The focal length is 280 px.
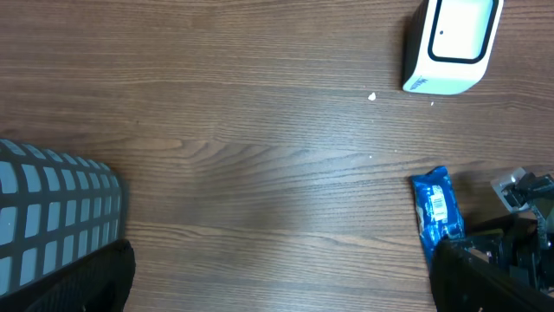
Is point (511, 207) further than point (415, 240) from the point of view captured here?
No

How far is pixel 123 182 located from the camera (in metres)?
0.415

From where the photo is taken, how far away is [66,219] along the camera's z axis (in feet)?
0.852

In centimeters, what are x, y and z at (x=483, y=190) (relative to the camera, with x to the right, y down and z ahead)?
(29.8, 4.8, 40.4)

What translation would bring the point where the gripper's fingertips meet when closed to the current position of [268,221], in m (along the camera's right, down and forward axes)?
(-0.013, 0.059, 0.313)

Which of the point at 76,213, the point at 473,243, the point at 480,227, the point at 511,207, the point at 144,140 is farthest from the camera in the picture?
the point at 144,140

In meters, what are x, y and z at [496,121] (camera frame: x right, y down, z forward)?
(0.321, -0.053, 0.410)

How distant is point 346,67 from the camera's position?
0.419 metres

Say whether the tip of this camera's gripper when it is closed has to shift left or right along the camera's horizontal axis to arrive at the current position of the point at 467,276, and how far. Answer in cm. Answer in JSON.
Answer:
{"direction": "right", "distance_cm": 4.9}

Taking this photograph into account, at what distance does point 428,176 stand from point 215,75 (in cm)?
34.5

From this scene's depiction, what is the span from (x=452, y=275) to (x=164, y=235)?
0.405 m

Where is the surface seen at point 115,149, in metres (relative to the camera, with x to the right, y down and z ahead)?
(-0.244, -0.012, 0.419)

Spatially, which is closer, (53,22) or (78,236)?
(78,236)

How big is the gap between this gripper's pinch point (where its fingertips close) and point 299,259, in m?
0.330

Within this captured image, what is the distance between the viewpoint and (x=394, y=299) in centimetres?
39.8

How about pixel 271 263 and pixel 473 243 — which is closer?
pixel 473 243

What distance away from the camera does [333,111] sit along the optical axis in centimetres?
41.5

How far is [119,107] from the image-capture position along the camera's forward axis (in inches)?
16.64

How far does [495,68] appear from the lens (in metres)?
0.415

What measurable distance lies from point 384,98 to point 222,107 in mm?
241

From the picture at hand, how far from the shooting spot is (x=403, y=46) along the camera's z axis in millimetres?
419

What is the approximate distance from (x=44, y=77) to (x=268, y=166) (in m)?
0.373

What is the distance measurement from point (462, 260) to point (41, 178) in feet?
0.970

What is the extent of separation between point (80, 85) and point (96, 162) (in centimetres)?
15.8

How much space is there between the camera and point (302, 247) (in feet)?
1.328

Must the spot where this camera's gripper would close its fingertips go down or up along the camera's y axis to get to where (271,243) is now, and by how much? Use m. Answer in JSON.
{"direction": "down", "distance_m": 0.090}

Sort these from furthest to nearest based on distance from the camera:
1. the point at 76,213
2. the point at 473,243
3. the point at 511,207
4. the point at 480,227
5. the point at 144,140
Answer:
the point at 144,140 > the point at 480,227 > the point at 473,243 > the point at 511,207 > the point at 76,213
